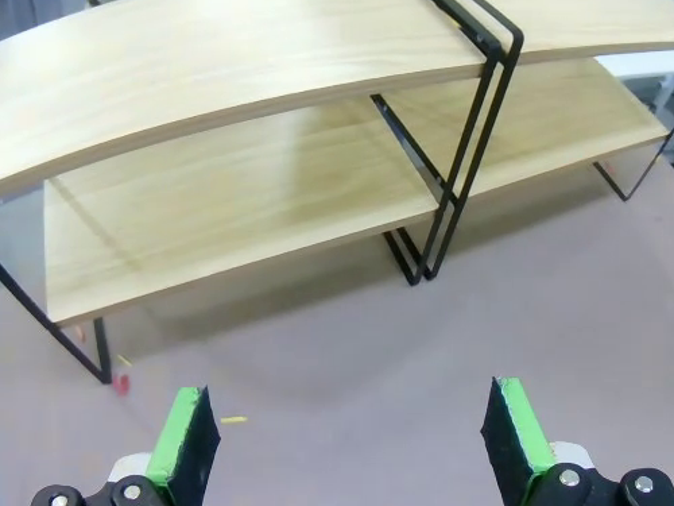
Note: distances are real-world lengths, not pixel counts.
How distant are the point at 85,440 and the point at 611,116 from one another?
79.5 centimetres

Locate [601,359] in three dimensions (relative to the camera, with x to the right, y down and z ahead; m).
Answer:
(0.351, 0.139, 0.572)

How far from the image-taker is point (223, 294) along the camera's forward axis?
597 millimetres

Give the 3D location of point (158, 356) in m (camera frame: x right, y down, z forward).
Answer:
(-0.213, 0.123, 0.548)

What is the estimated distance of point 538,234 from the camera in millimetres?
673

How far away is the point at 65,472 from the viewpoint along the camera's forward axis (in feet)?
1.51

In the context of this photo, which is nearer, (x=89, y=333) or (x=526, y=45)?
(x=526, y=45)

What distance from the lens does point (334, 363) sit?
55.7 cm

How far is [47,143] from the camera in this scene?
0.27 m

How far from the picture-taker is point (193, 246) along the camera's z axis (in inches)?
17.53

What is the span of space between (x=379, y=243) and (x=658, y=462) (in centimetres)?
48.3

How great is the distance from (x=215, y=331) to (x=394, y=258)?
9.75 inches

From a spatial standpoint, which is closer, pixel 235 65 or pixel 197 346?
pixel 235 65

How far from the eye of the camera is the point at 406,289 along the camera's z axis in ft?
2.02

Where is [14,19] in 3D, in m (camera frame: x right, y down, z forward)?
(-1.788, -1.305, 2.074)

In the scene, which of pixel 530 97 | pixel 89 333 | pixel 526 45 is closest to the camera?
pixel 526 45

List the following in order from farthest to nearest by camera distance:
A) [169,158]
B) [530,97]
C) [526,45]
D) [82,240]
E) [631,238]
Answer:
[631,238], [530,97], [169,158], [82,240], [526,45]

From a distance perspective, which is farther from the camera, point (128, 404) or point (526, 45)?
point (128, 404)

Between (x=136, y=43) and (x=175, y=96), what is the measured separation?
82 millimetres

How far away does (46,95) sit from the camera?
0.977 ft

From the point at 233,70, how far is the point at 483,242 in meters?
0.46

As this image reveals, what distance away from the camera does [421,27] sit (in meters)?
0.35

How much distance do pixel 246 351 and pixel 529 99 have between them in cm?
48.4
